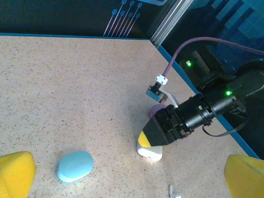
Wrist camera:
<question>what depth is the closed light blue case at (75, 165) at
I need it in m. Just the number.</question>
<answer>0.306</answer>
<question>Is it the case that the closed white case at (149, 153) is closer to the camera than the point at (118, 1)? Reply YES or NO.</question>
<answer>YES</answer>
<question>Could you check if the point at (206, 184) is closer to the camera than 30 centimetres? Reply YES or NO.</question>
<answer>NO</answer>
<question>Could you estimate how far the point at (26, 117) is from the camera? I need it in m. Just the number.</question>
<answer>0.339</answer>
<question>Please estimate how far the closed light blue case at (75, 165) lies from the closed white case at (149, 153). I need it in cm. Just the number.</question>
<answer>16.2</answer>
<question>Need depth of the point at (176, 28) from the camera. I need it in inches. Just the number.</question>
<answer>30.9</answer>
